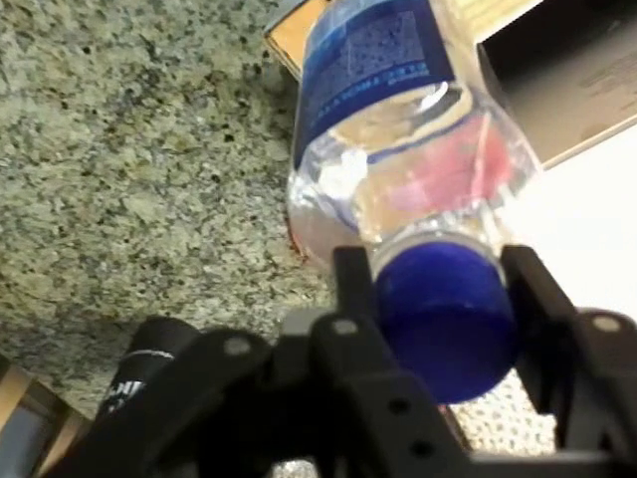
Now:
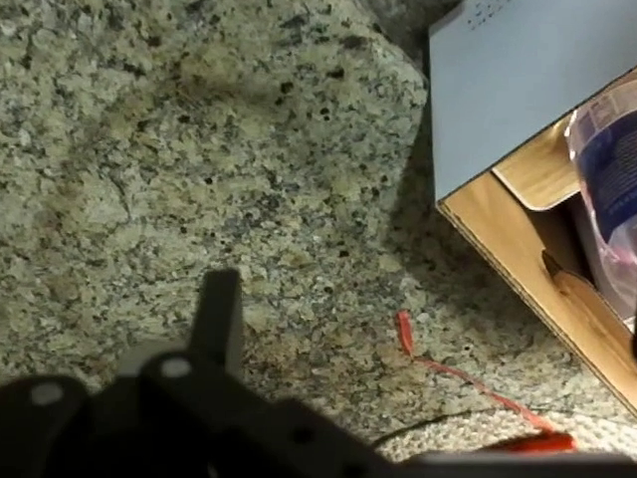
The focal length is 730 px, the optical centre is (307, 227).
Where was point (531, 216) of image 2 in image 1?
hidden
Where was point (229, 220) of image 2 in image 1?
[110, 96]
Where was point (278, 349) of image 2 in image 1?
[169, 243]
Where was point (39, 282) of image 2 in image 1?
out of view
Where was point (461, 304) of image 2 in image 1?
hidden
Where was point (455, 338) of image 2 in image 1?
hidden
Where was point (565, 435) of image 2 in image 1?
hidden
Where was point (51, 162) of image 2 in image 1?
out of view
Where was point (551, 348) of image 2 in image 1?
hidden
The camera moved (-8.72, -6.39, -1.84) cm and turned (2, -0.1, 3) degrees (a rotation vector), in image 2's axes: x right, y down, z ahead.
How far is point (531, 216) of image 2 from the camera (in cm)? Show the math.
Same point in image 1: hidden, so can't triangulate
Estimated depth ≈ 47.1 cm
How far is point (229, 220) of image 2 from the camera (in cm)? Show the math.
Same point in image 1: (110, 96)
Lens distortion: small
Corrected for the turn = (110, 96) rotated by (-2, 0.1, -3) degrees = (107, 133)
Shift in x = 107 - 229 = -122 px
Pixels from centre = 107 - 307 = -200 px
Depth = (focal length · move right - pixels from centre · move ahead) / shift = (730 · (-8.72) - (-200) · (-1.84)) / (-122) = (-6365.6 - 368) / (-122) = -6733.6 / (-122) = 55.2 cm
